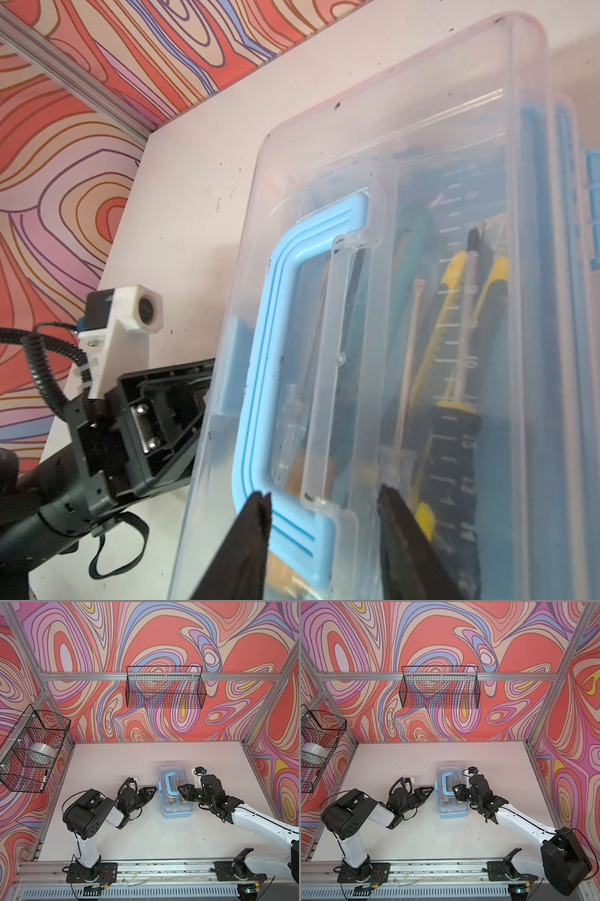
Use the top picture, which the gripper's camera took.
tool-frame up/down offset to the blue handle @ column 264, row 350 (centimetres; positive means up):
0.4
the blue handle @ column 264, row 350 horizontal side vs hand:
left
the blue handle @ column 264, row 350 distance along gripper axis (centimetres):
6.7
